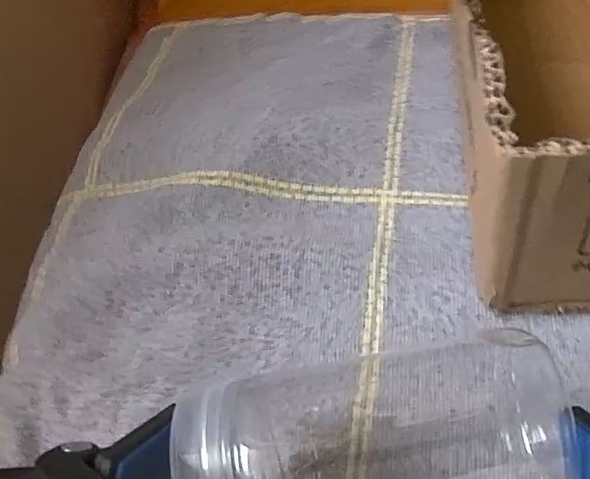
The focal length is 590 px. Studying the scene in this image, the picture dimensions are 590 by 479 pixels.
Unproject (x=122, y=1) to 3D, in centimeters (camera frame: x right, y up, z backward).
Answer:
(-21.5, 28.6, -65.7)

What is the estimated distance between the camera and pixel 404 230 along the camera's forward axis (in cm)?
23.2

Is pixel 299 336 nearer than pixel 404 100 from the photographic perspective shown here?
Yes

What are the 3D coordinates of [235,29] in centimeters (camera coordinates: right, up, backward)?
(-3.9, 12.7, -34.6)

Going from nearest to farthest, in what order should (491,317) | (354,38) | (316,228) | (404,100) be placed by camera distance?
(491,317) → (316,228) → (404,100) → (354,38)

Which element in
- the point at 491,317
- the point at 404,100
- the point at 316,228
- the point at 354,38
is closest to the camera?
the point at 491,317

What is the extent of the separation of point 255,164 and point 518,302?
5.09 inches

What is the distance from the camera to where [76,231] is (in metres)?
0.258

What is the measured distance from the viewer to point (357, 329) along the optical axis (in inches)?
8.15

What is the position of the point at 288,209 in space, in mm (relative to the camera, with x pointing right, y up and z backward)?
(-3, 12, -245)

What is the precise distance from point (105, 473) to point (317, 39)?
0.914 feet

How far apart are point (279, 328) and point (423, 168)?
3.80 inches

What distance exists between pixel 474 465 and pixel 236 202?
159 millimetres

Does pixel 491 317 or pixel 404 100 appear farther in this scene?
pixel 404 100

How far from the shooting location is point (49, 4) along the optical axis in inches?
20.85

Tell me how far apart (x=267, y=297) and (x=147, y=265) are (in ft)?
0.175

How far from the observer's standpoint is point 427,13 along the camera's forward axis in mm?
336

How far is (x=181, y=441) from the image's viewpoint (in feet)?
0.383

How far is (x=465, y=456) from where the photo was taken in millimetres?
123

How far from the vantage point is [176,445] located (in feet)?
0.382

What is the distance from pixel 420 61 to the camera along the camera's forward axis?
0.300m

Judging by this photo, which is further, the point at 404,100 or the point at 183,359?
the point at 404,100
